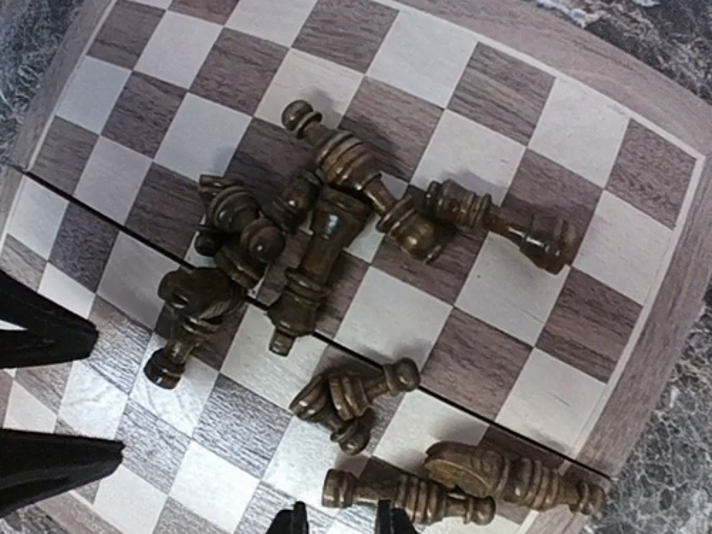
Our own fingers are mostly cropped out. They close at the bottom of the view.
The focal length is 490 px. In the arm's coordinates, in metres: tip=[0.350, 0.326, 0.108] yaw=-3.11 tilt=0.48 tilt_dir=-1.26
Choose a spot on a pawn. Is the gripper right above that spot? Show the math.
Pawn: at (354, 394)
Spot straight below the gripper: (367, 445)
Offset right in the image ≈ -0.003 m
Offset up in the image ≈ 0.018 m
Image right, in the arm's axes = (cos(yaw), sin(yaw)) = (cos(-3.11), sin(-3.11)) = (-1.000, -0.032)
Image up, in the arm's axes = (-sin(yaw), cos(yaw)) = (0.032, -1.000)
Move = offset right · image right + offset up · image up = -0.003 · (-1.000, -0.032) + 0.018 · (0.032, -1.000) = (0.004, -0.018) m
Goal = tip + move = (0.350, 0.326) + (0.004, -0.018) = (0.354, 0.308) m
Length of the move = √(0.004² + (-0.018)²) = 0.018 m
Lined up (within 0.02 m)? 0.018 < 0.02, so yes
